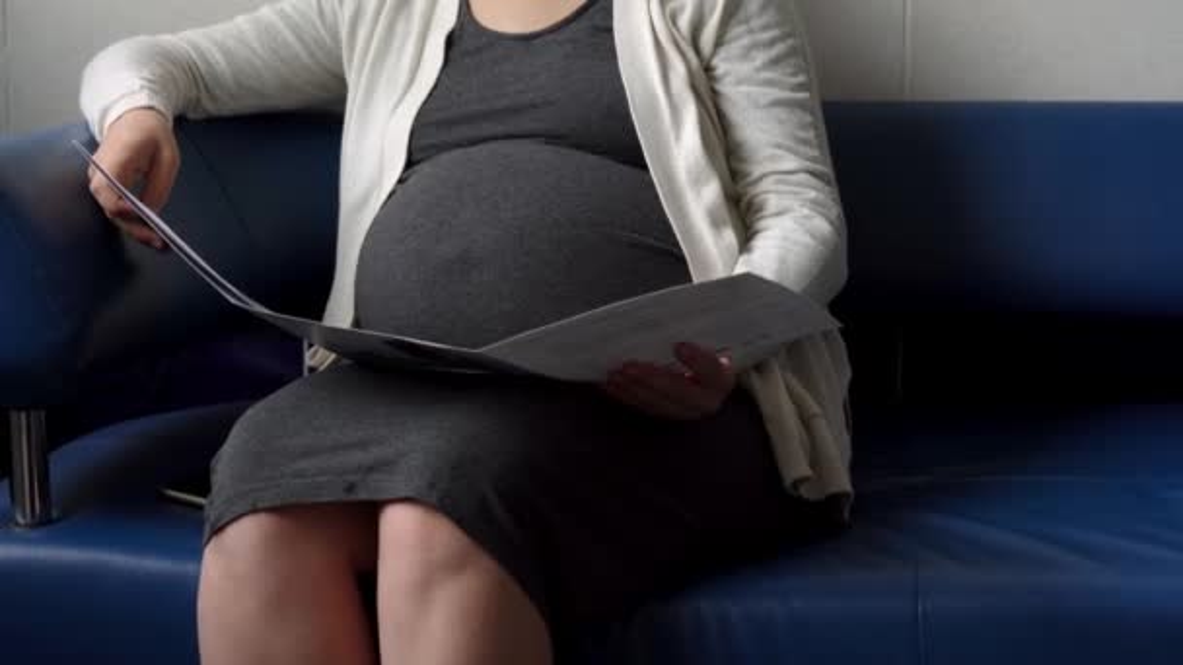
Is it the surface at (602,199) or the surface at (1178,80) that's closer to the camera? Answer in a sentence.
It's the surface at (602,199).
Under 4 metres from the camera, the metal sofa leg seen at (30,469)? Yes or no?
yes
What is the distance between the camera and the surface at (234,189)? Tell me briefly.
2.1 metres from the camera.
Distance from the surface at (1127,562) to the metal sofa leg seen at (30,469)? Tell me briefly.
About 0.9 metres.
